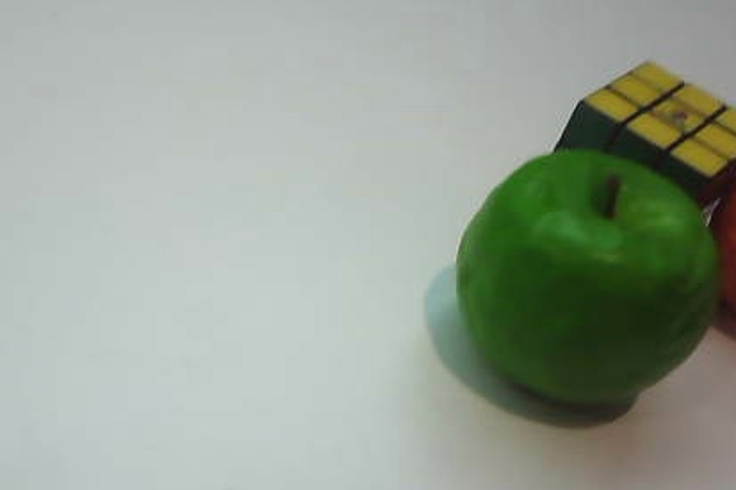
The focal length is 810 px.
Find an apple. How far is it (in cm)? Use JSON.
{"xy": [587, 277], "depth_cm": 23.4}
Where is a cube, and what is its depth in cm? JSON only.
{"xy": [651, 118], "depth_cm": 31.0}
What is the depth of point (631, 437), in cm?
27.7
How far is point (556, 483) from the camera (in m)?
0.26
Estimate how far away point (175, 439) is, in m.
0.25
